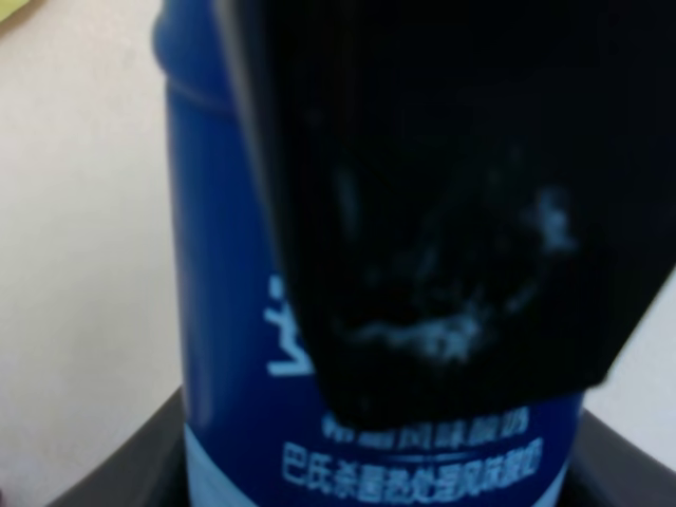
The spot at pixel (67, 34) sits 0.40 meters from the camera.
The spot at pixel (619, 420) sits 0.32 meters from the camera.
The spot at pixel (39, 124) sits 0.40 meters from the camera.
